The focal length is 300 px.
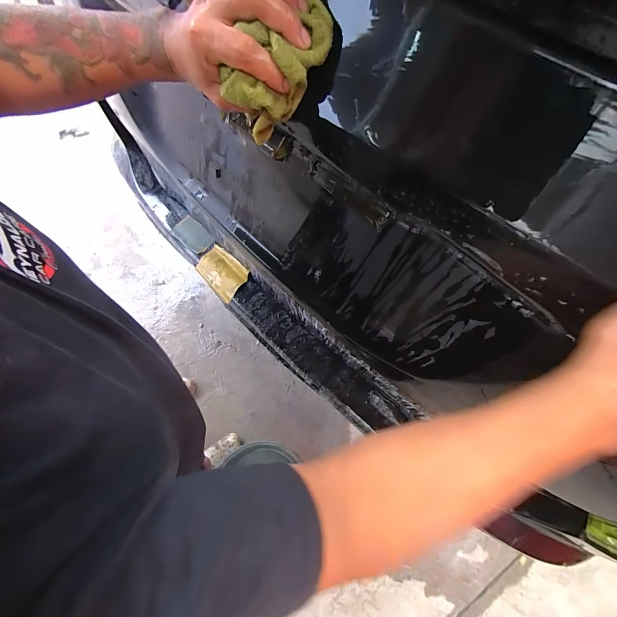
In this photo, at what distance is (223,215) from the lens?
0.55 meters

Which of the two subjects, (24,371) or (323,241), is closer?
(24,371)

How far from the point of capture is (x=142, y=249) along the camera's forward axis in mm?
1535

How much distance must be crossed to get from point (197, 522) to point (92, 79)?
392mm

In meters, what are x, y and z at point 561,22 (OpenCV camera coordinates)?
(0.148, -0.167, 0.176)

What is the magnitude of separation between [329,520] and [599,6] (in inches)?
13.77

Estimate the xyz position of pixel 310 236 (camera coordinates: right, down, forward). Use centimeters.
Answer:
(0.3, -10.7, 44.9)

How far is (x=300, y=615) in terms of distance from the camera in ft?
3.36

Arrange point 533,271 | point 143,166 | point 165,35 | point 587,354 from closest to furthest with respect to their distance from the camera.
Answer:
point 587,354 < point 533,271 < point 165,35 < point 143,166

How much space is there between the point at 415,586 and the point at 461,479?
1275mm

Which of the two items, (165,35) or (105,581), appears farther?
(165,35)

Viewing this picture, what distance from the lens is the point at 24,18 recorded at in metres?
0.26

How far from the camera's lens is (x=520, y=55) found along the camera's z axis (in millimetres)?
198

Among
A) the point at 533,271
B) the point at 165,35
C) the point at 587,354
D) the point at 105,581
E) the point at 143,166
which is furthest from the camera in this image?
the point at 143,166

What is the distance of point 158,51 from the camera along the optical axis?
11.16 inches

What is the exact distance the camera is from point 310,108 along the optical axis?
0.29m

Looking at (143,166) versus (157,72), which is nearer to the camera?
(157,72)

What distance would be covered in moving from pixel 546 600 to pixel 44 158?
3.04 meters

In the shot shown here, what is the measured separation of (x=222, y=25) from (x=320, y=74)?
0.277 feet

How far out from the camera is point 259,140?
305 millimetres

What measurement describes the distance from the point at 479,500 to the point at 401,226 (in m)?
0.25

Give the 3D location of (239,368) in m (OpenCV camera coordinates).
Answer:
(-0.310, 0.269, 1.351)

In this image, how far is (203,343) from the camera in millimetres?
1381
